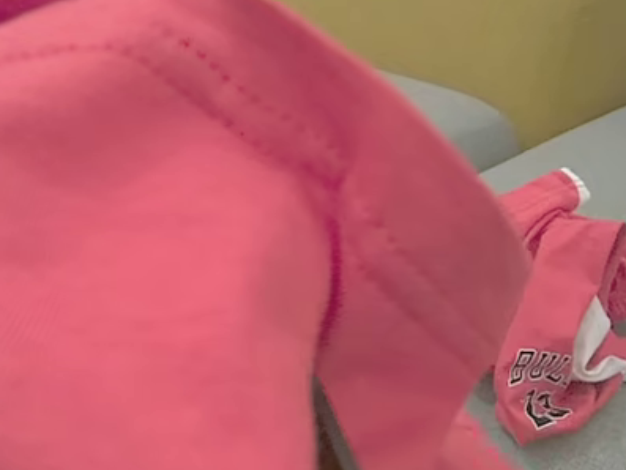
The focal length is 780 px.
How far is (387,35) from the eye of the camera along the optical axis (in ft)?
4.766

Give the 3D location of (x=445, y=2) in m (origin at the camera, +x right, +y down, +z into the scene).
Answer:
(0.222, -0.395, 1.358)

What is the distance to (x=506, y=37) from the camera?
1.293 m

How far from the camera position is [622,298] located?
0.535 metres

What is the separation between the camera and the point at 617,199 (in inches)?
31.75

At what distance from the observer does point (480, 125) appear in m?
1.177

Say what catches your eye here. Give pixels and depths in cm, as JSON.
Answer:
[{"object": "jersey", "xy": [577, 306], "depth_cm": 48.7}]

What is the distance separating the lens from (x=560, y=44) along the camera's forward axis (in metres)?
1.248

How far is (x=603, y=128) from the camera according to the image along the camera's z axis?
1094 mm

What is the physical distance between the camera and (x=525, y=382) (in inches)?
18.83
